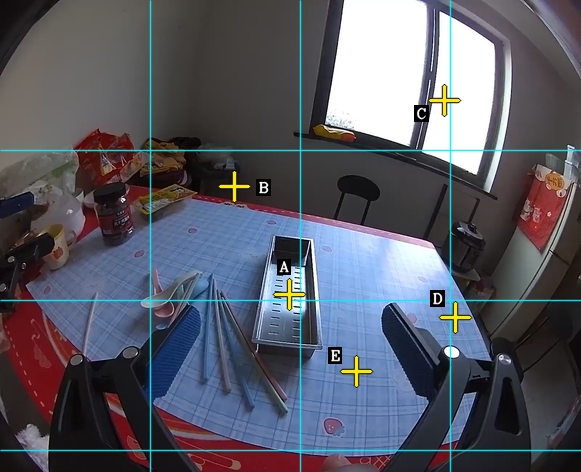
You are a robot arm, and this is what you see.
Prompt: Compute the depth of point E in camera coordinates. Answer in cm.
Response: 28.7 cm.

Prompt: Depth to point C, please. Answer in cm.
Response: 103.2 cm.

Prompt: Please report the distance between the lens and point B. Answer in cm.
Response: 145.3 cm.

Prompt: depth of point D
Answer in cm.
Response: 38.9 cm.

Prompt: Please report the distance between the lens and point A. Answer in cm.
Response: 41.6 cm.

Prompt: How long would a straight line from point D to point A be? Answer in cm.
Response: 39.2 cm.

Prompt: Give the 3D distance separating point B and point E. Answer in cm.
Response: 138.0 cm.

